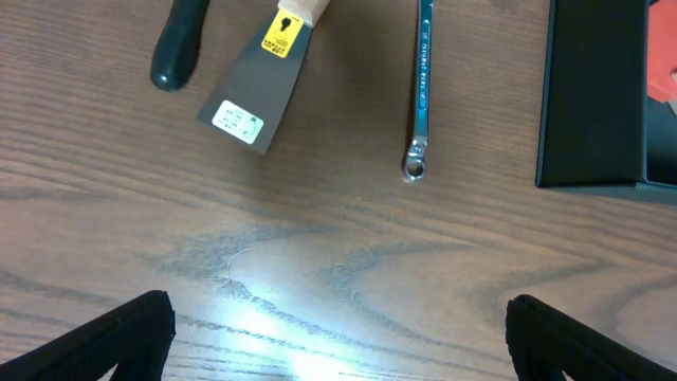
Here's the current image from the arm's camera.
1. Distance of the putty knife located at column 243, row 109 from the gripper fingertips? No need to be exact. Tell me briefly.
Around 17 cm, I'd say.
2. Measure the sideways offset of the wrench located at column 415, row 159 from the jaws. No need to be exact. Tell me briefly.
5 cm right, approximately.
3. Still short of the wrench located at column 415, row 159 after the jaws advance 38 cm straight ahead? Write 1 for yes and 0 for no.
0
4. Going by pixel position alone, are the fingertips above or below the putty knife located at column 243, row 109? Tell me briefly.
The fingertips appear below the putty knife located at column 243, row 109 in the picture.
